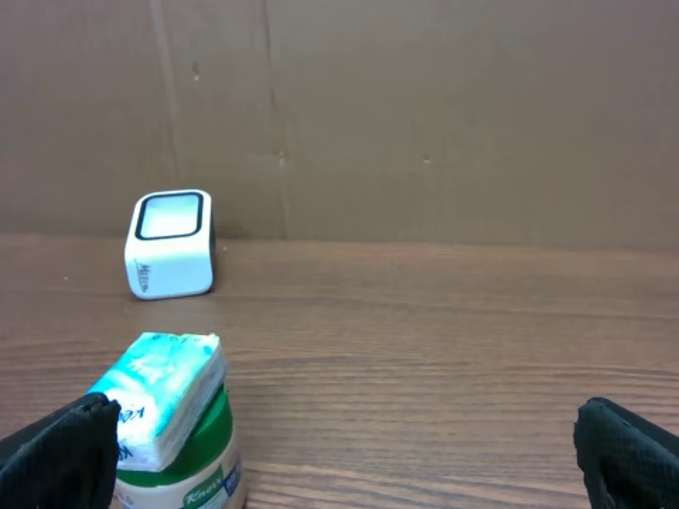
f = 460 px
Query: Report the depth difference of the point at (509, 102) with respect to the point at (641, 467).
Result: 45.9 cm
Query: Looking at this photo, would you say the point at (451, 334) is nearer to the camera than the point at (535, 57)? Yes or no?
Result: yes
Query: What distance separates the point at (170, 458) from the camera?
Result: 20.7 cm
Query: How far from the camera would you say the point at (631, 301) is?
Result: 46.9 cm
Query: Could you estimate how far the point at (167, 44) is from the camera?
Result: 57.3 cm
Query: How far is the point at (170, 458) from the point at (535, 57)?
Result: 52.7 cm
